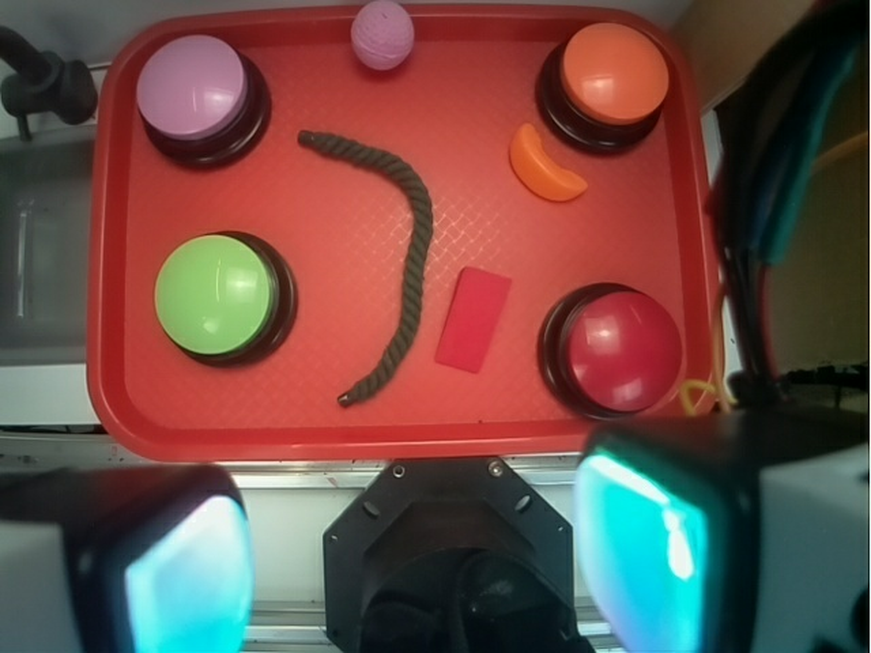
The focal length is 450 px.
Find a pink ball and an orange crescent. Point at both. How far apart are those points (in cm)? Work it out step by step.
Pink ball: pixel (383, 33), depth: about 27.1 cm
Orange crescent: pixel (543, 168), depth: about 28.5 cm
Difference across the image: about 13.0 cm
Depth difference = 28.5 - 27.1 = 1.4 cm
Distance = sqrt(difference across the image^2 + depth difference^2) = sqrt(13.0^2 + 1.4^2) = 13.1 cm
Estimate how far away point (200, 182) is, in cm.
28.9
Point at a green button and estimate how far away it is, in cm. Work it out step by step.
Pixel: (217, 295)
Opposite edges: (217, 234), (217, 358)
Span in the image = 358 - 234 = 124 px
Physical span: about 7.1 cm
Distance = focal length * physical span / span in the image = 450 * 7.1 / 124 = 25.8 cm
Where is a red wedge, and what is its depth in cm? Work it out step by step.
Pixel: (472, 319)
Opposite edges: (457, 369), (487, 273)
Span in the image = sqrt((487 - 457)^2 + (369 - 273)^2) = 101 px
Physical span: about 6.3 cm
Distance = focal length * physical span / span in the image = 450 * 6.3 / 101 = 28.1 cm
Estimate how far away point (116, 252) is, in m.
0.278
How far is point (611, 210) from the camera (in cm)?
29.9
